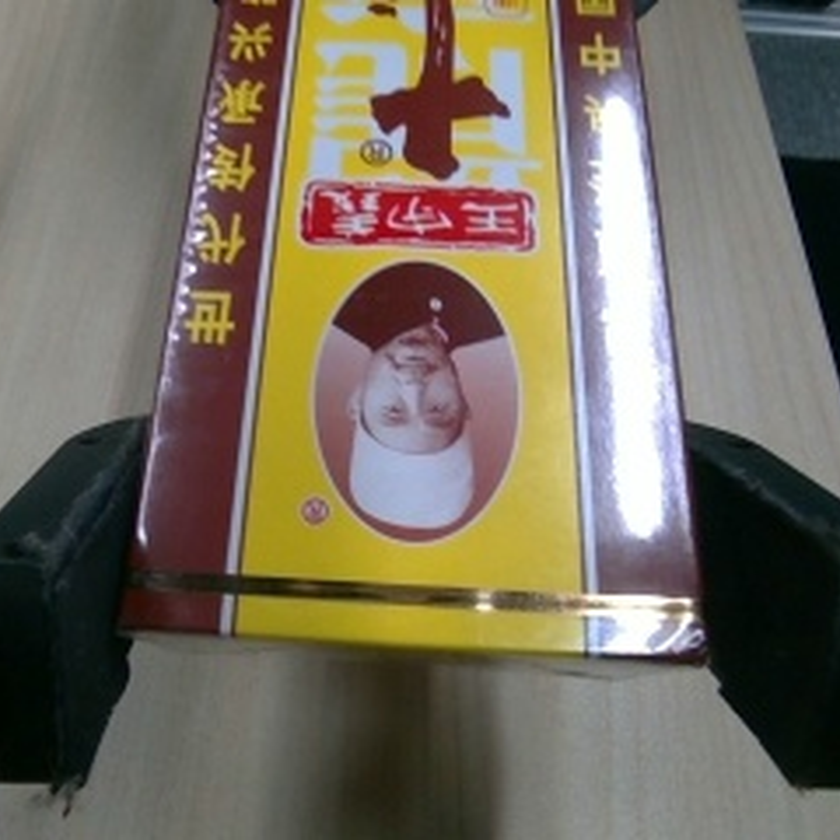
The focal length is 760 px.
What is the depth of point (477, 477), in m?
0.08
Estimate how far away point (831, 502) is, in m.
0.08
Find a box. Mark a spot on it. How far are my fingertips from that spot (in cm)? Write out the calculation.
Where the fingertips would meet: pixel (400, 471), depth ≈ 11.4 cm
Box: pixel (414, 470), depth ≈ 7.8 cm
Ahead = object depth - fingertip depth = 7.8 - 11.4 = -3.6 cm
Right of the fingertips ≈ -0.2 cm
Down from the fingertips ≈ -0.2 cm
Straight-line distance = sqrt(ahead^2 + right^2 + down^2) = sqrt((-3.6)^2 + (-0.2)^2 + (-0.2)^2) = 3.6 cm
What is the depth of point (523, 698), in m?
0.14
